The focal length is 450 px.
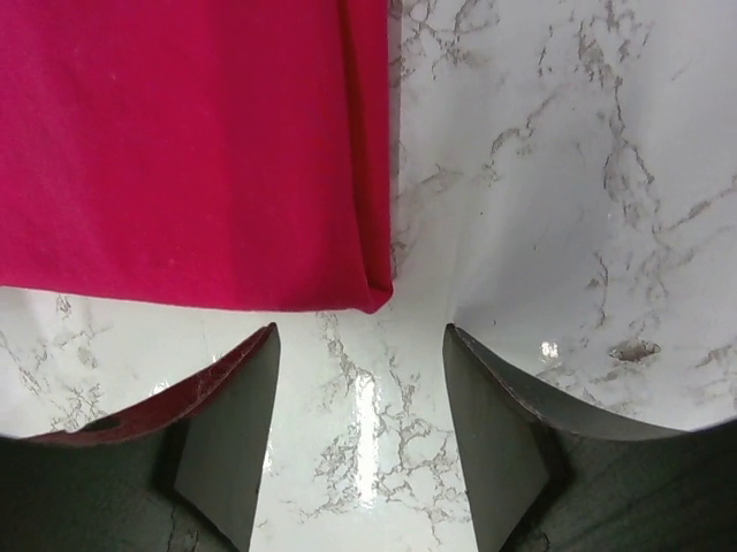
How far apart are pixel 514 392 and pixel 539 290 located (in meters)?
0.056

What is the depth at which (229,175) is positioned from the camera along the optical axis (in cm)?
14.1

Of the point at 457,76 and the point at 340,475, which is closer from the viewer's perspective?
the point at 457,76

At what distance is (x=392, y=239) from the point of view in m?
0.146

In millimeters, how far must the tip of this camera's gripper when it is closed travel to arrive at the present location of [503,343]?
47

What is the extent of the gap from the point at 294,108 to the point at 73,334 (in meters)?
0.179

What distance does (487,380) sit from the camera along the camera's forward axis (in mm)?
98

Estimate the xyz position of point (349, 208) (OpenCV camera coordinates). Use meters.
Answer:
(-0.005, -0.021, 0.137)

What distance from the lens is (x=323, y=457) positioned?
20.3 centimetres

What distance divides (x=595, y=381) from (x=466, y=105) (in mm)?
96

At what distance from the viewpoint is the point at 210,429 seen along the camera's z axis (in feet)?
0.275

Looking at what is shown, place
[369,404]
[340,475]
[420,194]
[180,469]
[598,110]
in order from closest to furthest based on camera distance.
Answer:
[180,469] → [598,110] → [420,194] → [369,404] → [340,475]

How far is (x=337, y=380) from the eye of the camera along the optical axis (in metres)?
0.180

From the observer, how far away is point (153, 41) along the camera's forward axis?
0.428 feet

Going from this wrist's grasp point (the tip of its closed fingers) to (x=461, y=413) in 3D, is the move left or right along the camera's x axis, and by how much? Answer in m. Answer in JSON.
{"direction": "right", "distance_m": 0.028}

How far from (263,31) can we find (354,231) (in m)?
0.061

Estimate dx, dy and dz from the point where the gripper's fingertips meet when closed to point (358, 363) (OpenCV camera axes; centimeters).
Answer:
(-0.1, 1.3, 2.4)

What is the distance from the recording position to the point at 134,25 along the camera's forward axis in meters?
0.130

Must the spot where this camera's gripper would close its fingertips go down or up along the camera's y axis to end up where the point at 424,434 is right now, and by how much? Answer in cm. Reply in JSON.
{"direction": "down", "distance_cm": 4.1}

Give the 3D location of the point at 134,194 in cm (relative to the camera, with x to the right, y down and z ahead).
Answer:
(-8.0, -2.8, 15.4)

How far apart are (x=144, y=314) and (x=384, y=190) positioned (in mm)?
132

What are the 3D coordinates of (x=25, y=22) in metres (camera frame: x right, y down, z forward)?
(-0.106, -0.079, 0.139)

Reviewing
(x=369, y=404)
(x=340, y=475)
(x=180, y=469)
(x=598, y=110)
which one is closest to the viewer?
(x=180, y=469)

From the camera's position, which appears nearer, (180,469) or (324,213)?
(180,469)

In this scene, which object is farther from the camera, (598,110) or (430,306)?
(430,306)

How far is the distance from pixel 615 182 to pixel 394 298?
0.244ft

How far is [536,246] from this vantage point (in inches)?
5.21
